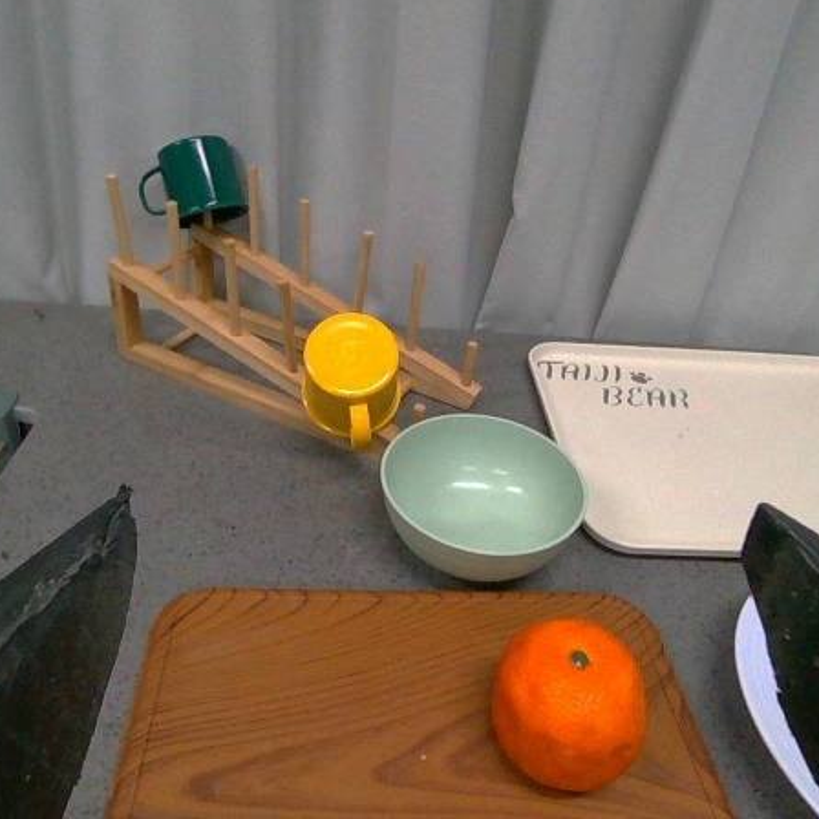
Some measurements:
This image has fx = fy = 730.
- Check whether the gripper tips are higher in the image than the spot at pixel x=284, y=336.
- No.
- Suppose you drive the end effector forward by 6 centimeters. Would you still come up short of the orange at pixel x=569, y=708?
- yes
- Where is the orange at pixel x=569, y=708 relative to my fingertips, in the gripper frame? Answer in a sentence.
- Move 8.2 centimeters right, 22.3 centimeters down and 13.4 centimeters forward.
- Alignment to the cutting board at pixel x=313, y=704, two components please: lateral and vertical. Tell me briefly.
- Roughly 3.8 centimeters left and 27.3 centimeters down.
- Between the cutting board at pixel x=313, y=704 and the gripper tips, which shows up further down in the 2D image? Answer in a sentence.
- In the 2D image, the cutting board at pixel x=313, y=704 appears further down.
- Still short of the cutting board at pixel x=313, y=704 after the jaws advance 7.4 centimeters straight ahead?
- yes
